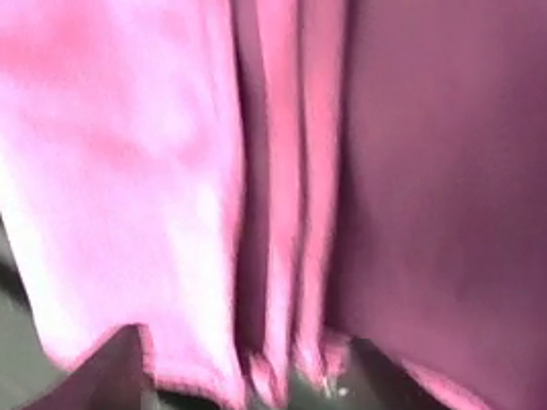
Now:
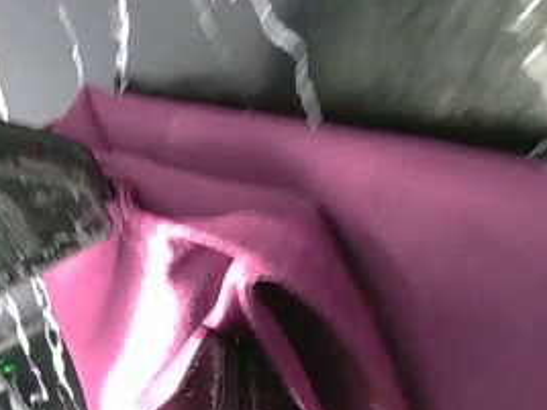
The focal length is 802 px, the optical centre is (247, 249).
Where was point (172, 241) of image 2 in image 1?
out of view
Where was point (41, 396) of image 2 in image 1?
out of view
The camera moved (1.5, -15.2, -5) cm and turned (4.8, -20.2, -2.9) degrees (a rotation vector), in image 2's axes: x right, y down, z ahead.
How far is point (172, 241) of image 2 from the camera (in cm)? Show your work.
Same point in image 1: out of view, so can't triangulate
Depth by eye: about 12.7 cm
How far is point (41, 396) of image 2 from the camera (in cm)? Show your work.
Same point in image 1: out of view, so can't triangulate
Depth by eye: about 33.9 cm
